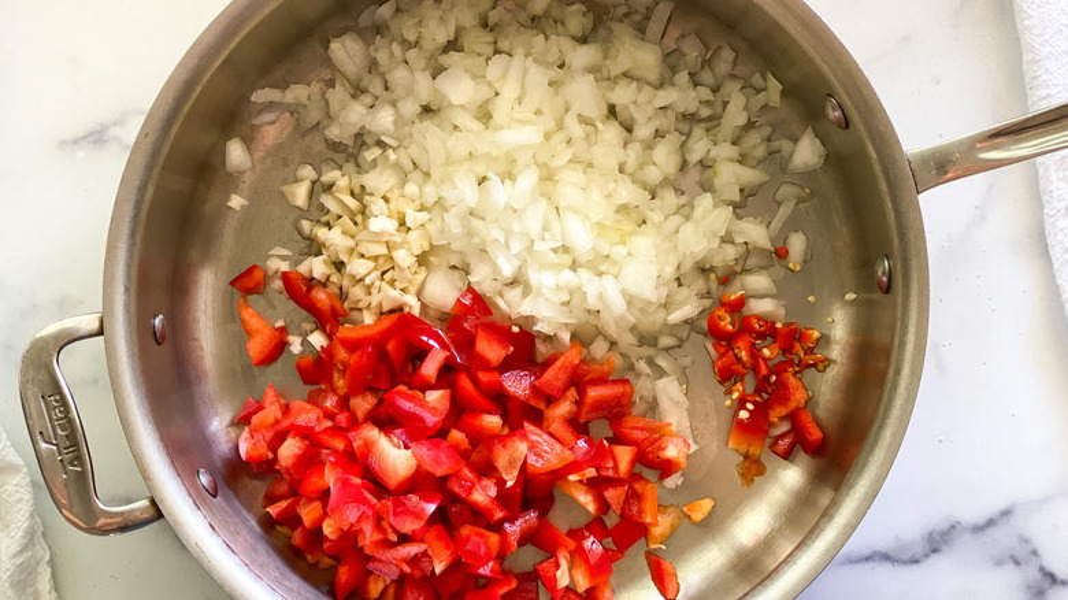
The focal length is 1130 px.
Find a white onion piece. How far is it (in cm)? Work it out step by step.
Location: (674, 407)
Edge pixels: (662, 378), (693, 451)
Size in pixels = sqrt((693 - 662)^2 + (451 - 378)^2) = 79 px
Actual size: about 3.1 cm
Depth = focal length * actual size / size in pixels = 1130 * 3.1 / 79 = 44.3 cm
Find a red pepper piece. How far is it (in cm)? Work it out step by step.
Location: (260, 336)
Edge pixels: (240, 297), (274, 360)
Size in pixels = sqrt((274 - 240)^2 + (360 - 297)^2) = 72 px
Actual size: about 2.8 cm
Depth = focal length * actual size / size in pixels = 1130 * 2.8 / 72 = 43.9 cm
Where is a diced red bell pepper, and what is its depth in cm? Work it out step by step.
Location: (388, 460)
Edge pixels: (364, 423), (407, 484)
Size in pixels = sqrt((407 - 364)^2 + (484 - 423)^2) = 75 px
Actual size: about 2.7 cm
Depth = focal length * actual size / size in pixels = 1130 * 2.7 / 75 = 40.7 cm
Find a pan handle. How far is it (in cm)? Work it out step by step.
Location: (69, 433)
Edge pixels: (39, 334), (99, 534)
Size in pixels = sqrt((99 - 39)^2 + (534 - 334)^2) = 209 px
Actual size: about 7.4 cm
Depth = focal length * actual size / size in pixels = 1130 * 7.4 / 209 = 40.0 cm
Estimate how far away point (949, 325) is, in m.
0.465
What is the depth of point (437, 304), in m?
0.442
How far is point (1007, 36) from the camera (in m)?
0.469
